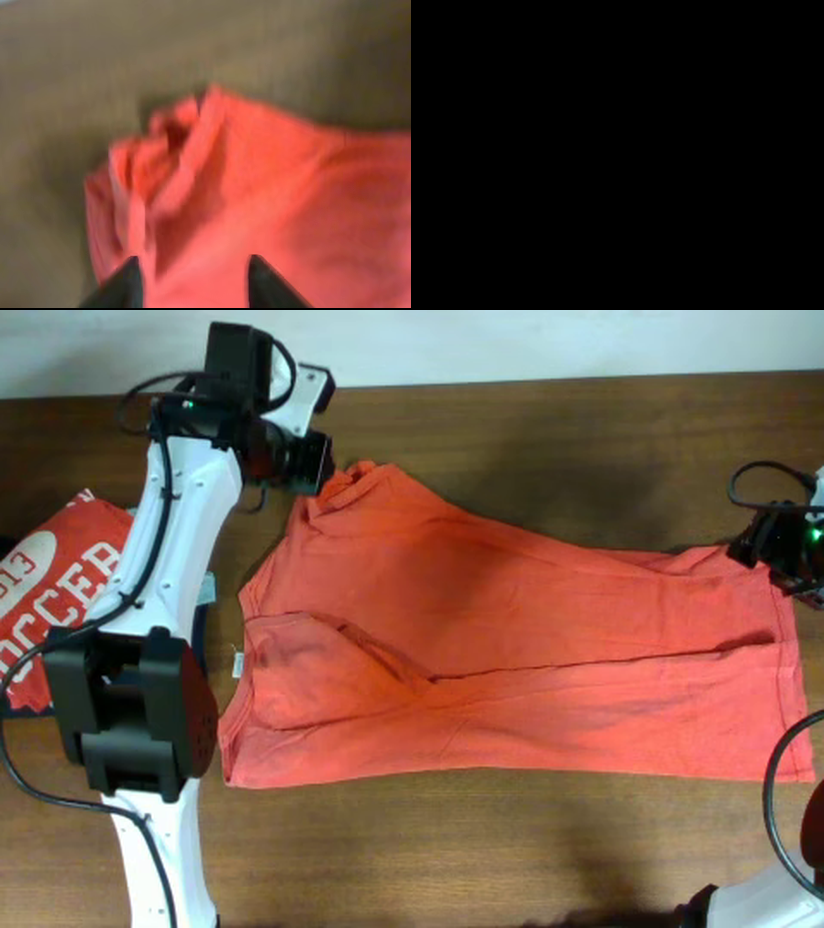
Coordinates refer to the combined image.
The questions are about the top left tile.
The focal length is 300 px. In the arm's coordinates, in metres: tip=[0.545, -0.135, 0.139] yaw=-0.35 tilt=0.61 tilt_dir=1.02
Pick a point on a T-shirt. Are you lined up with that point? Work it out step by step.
T-shirt: pixel (316, 211)
Spot straight below the gripper: (172, 233)
Offset right in the picture: about 0.124 m
Offset up in the picture: about 0.018 m
Picture right, in the arm's axes = (cos(yaw), sin(yaw)) = (cos(-0.35), sin(-0.35)) = (0.939, -0.343)
Picture up, in the arm's axes = (-sin(yaw), cos(yaw)) = (0.343, 0.939)
Move = offset right * picture right + offset up * picture up = 0.124 * (0.939, -0.343) + 0.018 * (0.343, 0.939) = (0.123, -0.026) m
New position = tip + move = (0.545, -0.135) + (0.123, -0.026) = (0.668, -0.161) m
Distance to move = sqrt(0.123^2 + (-0.026)^2) = 0.126 m
Lined up (within 0.02 m)? 0.126 >= 0.02, so no
